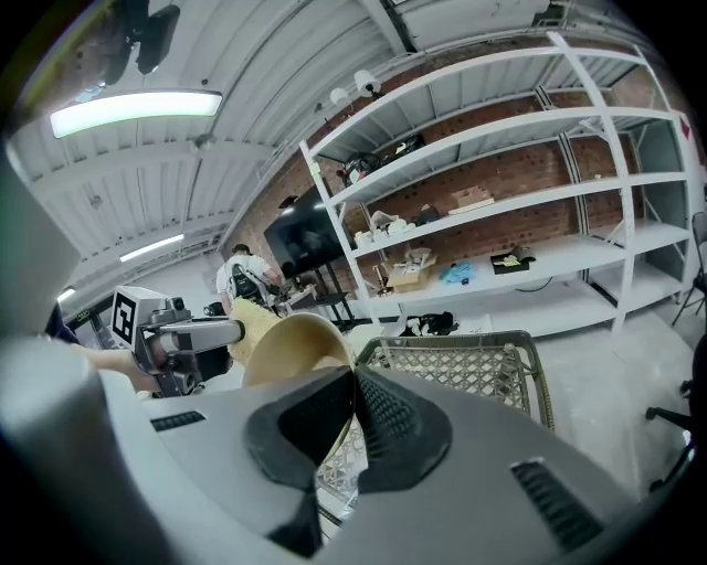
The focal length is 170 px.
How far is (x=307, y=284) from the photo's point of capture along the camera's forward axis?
239.5 cm

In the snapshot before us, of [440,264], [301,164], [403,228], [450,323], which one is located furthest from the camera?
[301,164]

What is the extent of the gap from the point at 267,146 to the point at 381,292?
2.339 m

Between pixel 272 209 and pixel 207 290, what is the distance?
9.833ft

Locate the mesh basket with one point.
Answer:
[464,365]

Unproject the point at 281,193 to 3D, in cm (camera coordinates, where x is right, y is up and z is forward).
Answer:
(-101.8, 122.7, 203.4)

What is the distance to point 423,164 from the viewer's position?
956 mm

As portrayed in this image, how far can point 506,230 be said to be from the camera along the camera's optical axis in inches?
41.78

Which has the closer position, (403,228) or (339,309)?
(403,228)

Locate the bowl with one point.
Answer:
(288, 342)

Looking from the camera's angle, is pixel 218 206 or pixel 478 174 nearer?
pixel 478 174

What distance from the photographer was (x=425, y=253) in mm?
1210

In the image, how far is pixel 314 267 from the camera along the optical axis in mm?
1693

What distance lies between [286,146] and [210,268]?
3.742m

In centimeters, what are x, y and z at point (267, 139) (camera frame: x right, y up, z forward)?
(-110.0, 181.0, 157.7)

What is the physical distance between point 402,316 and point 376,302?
55.7 centimetres

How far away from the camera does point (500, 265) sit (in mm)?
832

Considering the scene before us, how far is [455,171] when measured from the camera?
1088 mm

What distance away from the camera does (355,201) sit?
4.340 ft
